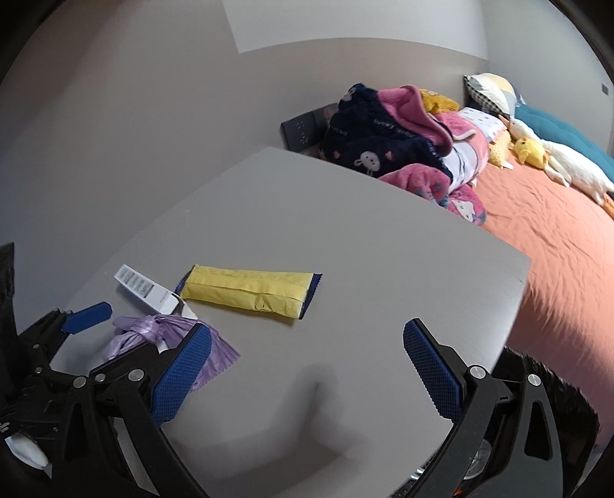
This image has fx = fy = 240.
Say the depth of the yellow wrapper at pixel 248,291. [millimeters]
199mm.
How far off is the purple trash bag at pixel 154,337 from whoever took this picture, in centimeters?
15.2cm.
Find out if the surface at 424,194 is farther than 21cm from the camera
Yes.
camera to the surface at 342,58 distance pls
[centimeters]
42.6cm.
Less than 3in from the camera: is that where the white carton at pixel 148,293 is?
No.
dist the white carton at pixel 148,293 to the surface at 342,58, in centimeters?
63.3cm.
